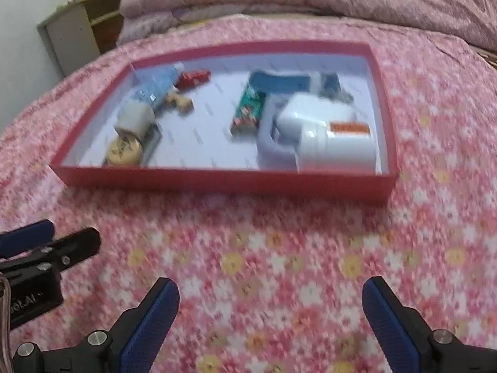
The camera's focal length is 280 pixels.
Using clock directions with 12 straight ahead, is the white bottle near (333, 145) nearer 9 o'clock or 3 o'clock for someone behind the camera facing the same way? 3 o'clock.
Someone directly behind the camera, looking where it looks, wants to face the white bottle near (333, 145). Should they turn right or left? Right.
